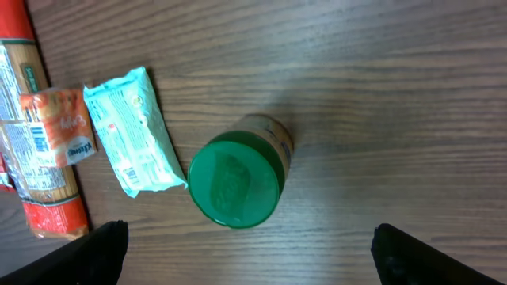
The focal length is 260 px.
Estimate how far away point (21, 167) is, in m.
0.290
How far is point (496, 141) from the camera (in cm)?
19.8
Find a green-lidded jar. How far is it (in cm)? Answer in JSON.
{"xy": [238, 169], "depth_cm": 16.9}
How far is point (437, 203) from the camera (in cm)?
22.2
